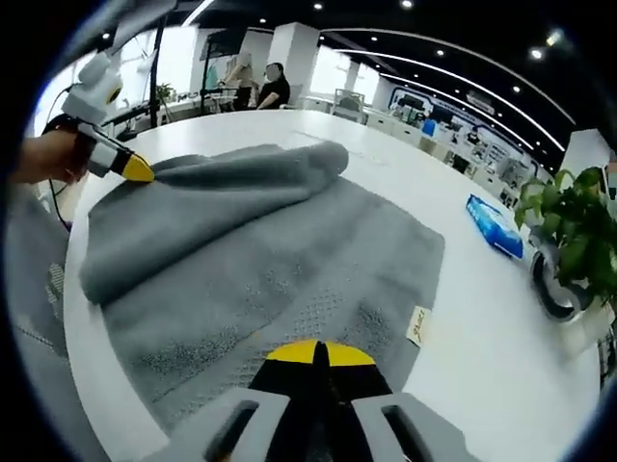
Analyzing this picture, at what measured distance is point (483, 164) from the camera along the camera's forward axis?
5.862 feet

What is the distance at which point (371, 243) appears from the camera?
20.4 centimetres

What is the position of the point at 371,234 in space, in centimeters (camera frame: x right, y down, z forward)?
(5.9, -1.1, 21.4)

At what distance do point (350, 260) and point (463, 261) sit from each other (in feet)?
0.54

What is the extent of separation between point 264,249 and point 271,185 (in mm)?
92

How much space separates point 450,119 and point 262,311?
576.5 centimetres

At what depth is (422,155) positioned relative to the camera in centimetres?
65.9

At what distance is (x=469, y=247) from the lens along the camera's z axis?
9.58 inches

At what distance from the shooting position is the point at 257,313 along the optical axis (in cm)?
12.6

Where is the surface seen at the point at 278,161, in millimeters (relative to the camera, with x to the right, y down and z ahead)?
(-44, -94, 213)

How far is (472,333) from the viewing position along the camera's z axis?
5.46 inches

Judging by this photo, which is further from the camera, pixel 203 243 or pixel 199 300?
pixel 203 243

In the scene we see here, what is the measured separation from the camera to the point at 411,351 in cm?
12.3

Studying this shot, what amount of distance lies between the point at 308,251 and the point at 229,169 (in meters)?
0.13

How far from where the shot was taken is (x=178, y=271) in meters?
0.13

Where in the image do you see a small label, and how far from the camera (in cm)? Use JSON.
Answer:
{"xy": [418, 325], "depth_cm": 14.1}

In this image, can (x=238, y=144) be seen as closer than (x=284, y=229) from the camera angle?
No
